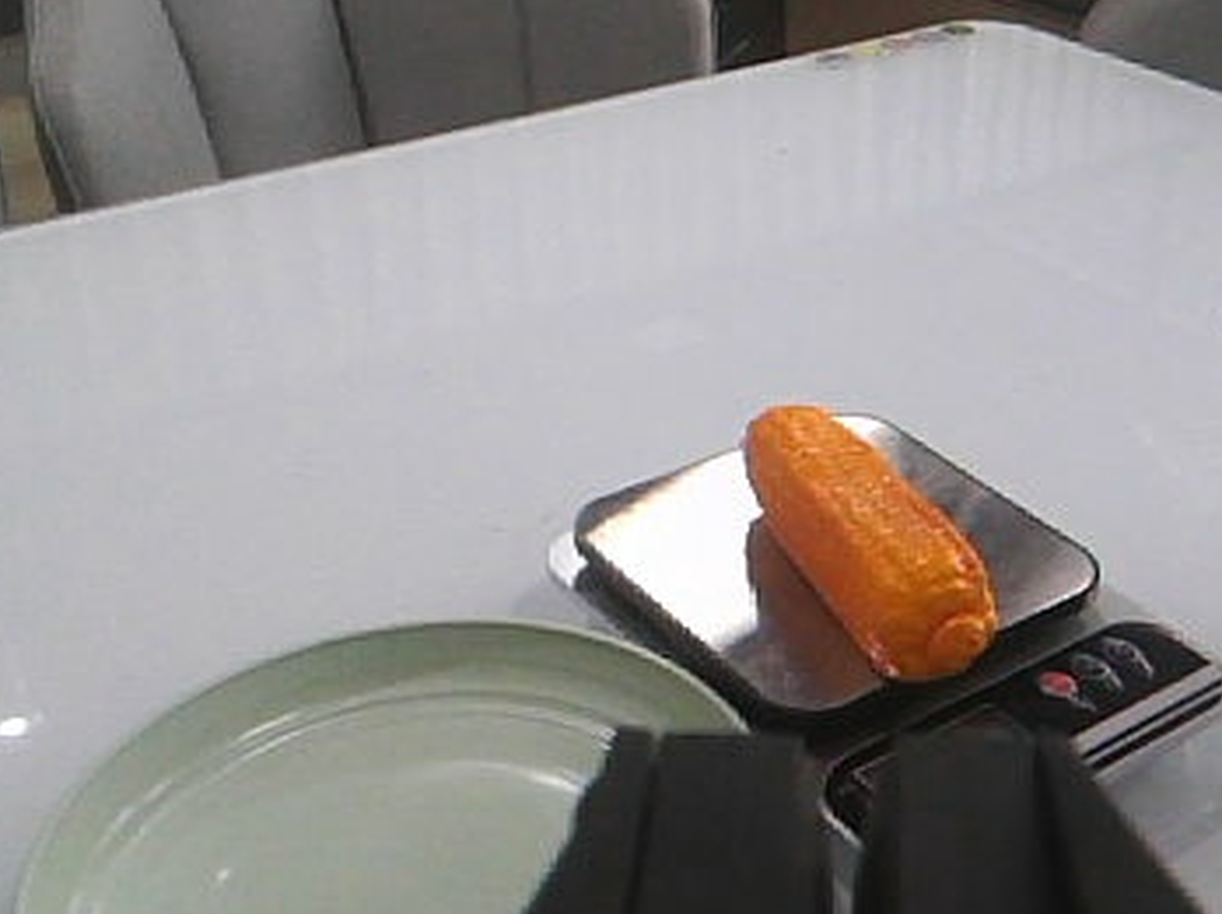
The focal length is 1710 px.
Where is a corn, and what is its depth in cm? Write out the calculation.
Location: (887, 558)
Endpoints: (809, 583), (922, 495)
Size in pixels = √((922 - 809)² + (583 - 495)²) = 143 px
Real size ≈ 4.5 cm
Depth = focal length × real size / size in pixels = 1710 × 4.5 / 143 = 53.8 cm
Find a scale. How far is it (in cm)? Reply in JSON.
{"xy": [684, 565], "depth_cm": 56.4}
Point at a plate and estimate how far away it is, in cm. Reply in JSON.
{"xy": [302, 856], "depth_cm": 48.6}
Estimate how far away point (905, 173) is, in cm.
97.9
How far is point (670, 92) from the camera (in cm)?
109.7
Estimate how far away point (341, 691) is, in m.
0.539
